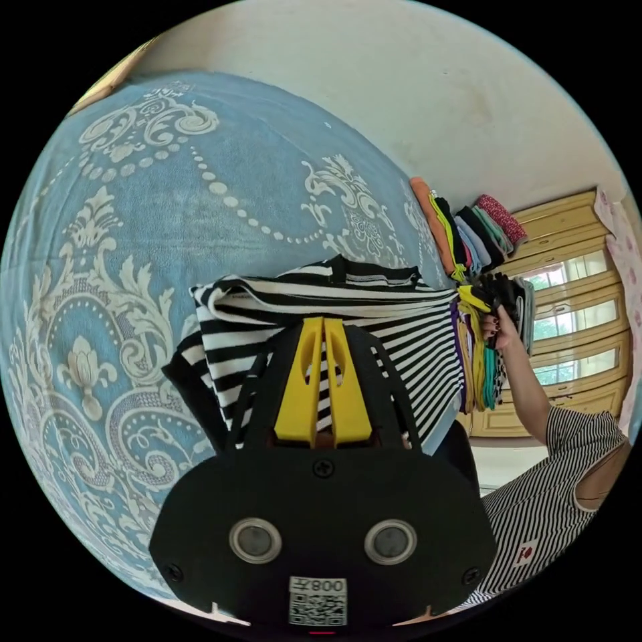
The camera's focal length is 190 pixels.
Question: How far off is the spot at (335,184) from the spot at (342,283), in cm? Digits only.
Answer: 24.5

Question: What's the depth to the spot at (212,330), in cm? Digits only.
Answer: 14.6

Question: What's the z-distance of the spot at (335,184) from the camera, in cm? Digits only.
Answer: 33.1

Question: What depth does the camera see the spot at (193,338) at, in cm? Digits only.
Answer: 13.5

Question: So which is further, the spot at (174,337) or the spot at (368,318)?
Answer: spot at (368,318)

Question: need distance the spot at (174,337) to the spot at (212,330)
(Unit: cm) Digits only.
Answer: 4.3

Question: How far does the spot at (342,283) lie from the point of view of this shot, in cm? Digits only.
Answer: 26.7

